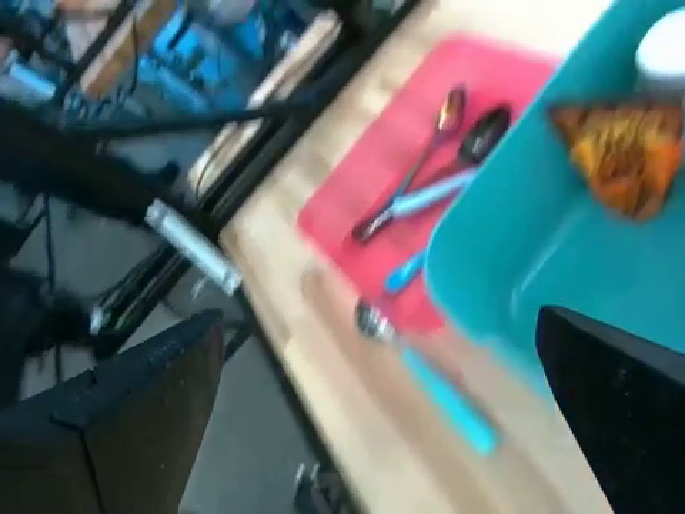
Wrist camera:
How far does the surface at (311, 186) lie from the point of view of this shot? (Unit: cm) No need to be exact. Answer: 60 centimeters.
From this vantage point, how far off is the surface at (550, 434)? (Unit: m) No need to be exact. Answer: 0.33 meters.
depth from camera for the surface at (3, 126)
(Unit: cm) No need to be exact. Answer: 48 centimeters.
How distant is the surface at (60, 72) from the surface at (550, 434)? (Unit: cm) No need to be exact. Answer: 188 centimeters.
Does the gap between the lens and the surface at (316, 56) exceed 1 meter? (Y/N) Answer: N.
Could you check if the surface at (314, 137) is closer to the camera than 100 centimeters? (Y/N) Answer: Y.
